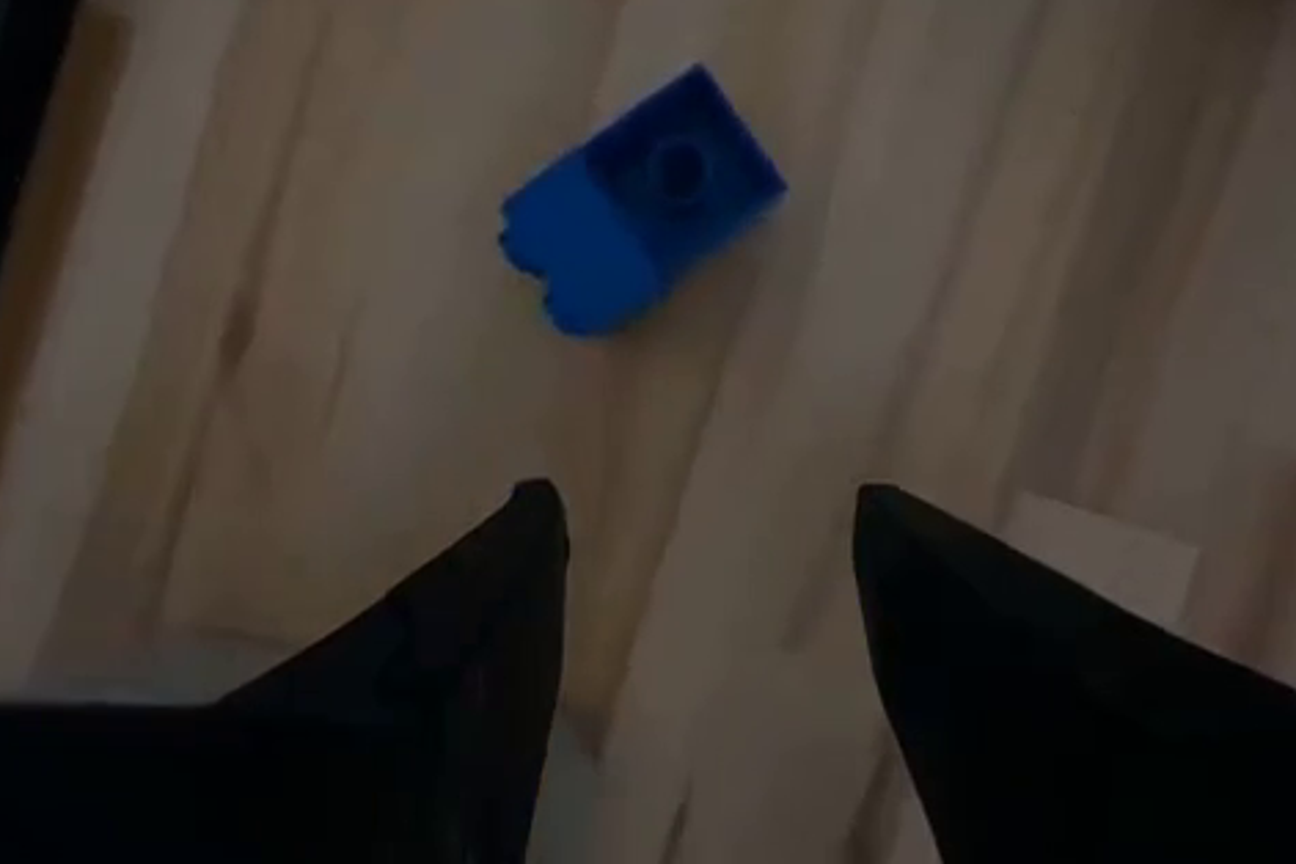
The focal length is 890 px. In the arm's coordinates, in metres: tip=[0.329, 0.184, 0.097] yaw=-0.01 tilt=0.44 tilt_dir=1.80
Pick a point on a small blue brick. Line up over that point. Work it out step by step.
Small blue brick: pixel (642, 199)
Where the gripper would land: (736, 493)
Error right in the picture ≈ -0.018 m
Error up in the picture ≈ 0.061 m
Picture right, in the arm's axes = (cos(yaw), sin(yaw)) = (cos(-0.01), sin(-0.01)) = (1.000, -0.010)
Picture up, in the arm's axes = (-sin(yaw), cos(yaw)) = (0.010, 1.000)
Move = error right · picture right + error up · picture up = -0.018 · (1.000, -0.010) + 0.061 · (0.010, 1.000) = (-0.017, 0.061) m
Goal = tip + move = (0.329, 0.184) + (-0.017, 0.061) = (0.312, 0.245) m
Length of the move = √((-0.017)² + 0.061²) = 0.063 m
Lined up to begin with (within 0.02 m)? 0.063 ≥ 0.02, so no
